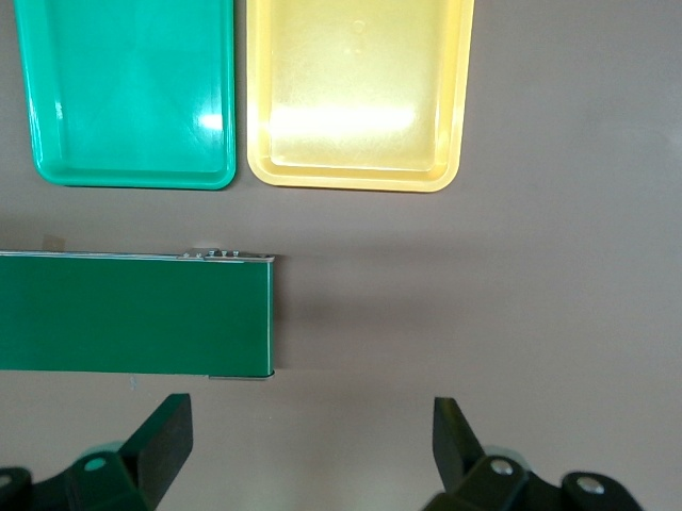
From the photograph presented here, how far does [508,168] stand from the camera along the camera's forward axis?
544mm

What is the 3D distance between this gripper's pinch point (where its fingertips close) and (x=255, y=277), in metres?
0.352

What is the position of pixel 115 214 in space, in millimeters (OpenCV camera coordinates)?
(-307, -58, 552)

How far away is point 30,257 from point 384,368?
1.563 ft

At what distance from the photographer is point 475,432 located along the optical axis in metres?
0.621

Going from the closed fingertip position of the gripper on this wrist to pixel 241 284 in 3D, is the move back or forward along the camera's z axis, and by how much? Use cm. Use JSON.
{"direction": "forward", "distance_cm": 33.7}

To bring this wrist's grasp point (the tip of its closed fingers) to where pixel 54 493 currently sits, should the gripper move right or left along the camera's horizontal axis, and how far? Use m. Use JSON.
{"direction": "left", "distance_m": 0.060}

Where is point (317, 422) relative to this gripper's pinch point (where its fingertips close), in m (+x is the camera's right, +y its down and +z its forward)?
(-0.029, 0.187, 0.451)

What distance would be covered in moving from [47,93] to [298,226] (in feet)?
1.163

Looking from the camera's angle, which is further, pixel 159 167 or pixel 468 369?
pixel 468 369

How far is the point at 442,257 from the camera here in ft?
1.860

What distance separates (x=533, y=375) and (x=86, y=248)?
0.660 metres

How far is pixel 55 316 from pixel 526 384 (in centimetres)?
64.5

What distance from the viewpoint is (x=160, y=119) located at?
20.76 inches

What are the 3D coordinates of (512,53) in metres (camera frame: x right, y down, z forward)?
(0.212, -0.257, 0.516)

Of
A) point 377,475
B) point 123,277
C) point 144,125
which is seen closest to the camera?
point 123,277

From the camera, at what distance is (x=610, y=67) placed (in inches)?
20.51

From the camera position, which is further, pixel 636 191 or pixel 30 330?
pixel 636 191

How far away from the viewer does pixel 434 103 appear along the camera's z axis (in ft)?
1.733

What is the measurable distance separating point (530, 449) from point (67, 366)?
0.665 meters

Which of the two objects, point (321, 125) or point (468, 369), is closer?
point (321, 125)

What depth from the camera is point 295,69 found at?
0.518 meters

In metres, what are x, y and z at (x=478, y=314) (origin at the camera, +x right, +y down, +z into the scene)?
(0.192, 0.082, 0.584)

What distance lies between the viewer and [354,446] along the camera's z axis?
62.4 cm

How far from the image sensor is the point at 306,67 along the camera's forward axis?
51.7 cm

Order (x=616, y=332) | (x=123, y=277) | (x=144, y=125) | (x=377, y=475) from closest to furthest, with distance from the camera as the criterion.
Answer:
(x=123, y=277)
(x=144, y=125)
(x=616, y=332)
(x=377, y=475)

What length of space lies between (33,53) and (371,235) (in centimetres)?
47.2
